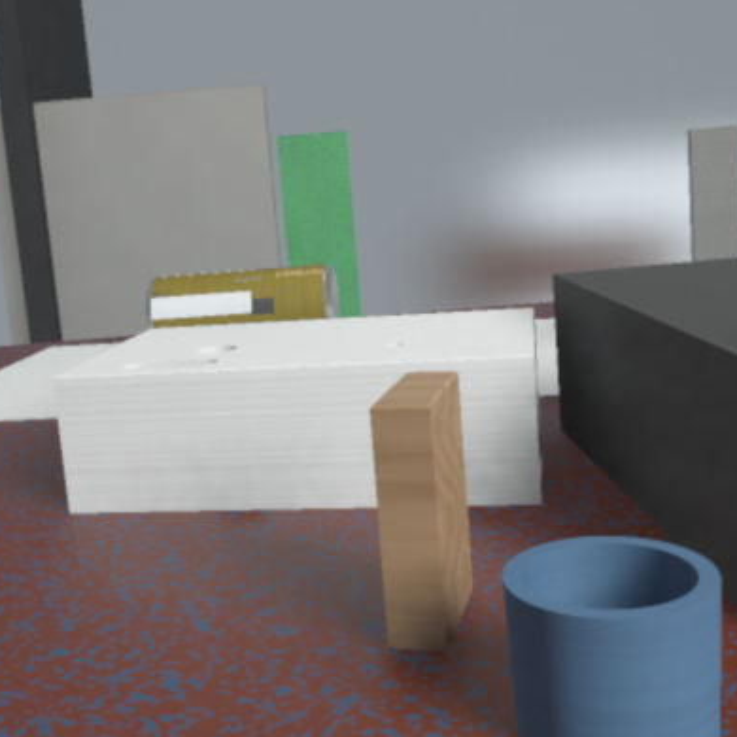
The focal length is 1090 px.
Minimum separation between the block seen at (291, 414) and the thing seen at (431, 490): 8 cm
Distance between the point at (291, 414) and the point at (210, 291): 37 cm
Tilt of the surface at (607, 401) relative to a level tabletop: 90 degrees
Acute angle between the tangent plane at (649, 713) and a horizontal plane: 88 degrees
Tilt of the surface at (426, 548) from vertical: 0 degrees
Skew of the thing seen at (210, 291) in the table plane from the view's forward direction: 85 degrees
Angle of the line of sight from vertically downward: 79 degrees
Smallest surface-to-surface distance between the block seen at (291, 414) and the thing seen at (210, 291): 23 cm
